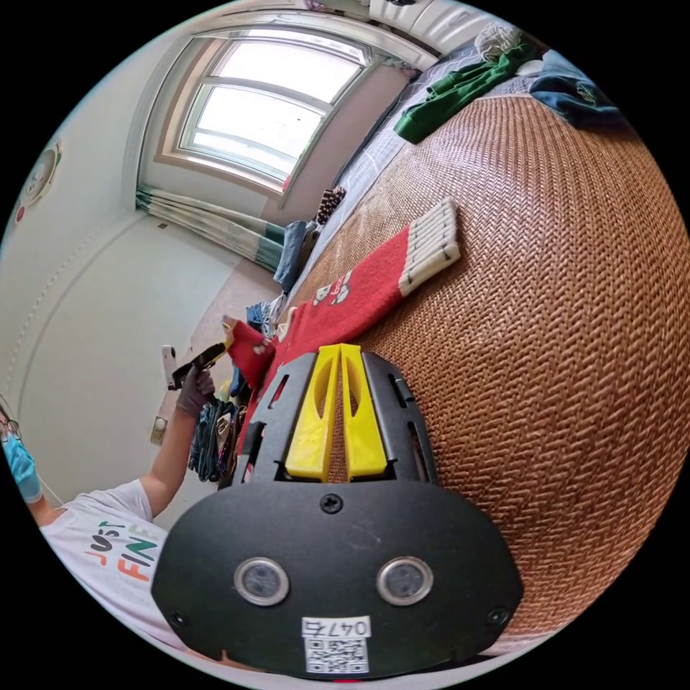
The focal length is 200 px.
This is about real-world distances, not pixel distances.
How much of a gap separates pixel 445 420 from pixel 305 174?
7.606ft

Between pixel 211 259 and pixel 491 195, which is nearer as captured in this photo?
pixel 491 195

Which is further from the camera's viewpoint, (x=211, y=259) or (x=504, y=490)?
(x=211, y=259)

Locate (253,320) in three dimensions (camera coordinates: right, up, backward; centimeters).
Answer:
(-50.3, 17.0, -102.9)

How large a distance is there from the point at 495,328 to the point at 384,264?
0.166 m

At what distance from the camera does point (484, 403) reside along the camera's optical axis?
0.109 meters

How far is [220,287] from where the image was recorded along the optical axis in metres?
1.924

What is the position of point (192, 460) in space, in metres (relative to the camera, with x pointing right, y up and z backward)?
(-0.779, -0.550, -0.765)

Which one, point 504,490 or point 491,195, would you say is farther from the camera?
point 491,195

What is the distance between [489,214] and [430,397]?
176 mm

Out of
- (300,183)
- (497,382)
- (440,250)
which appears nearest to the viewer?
(497,382)

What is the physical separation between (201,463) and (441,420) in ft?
3.696

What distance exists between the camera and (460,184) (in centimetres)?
17.2

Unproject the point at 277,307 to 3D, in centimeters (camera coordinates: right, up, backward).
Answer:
(-36.6, 23.4, -104.1)

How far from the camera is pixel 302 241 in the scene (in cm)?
100.5

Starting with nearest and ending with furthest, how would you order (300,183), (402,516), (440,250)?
(402,516)
(440,250)
(300,183)

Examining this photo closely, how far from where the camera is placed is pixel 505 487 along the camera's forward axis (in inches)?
3.01

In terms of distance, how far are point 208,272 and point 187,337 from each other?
33.71 inches

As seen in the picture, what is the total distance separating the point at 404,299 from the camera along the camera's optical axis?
8.17 inches

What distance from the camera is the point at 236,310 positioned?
1919 mm

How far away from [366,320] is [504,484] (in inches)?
7.99

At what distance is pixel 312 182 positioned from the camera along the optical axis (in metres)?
1.591

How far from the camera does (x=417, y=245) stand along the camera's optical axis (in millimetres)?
198
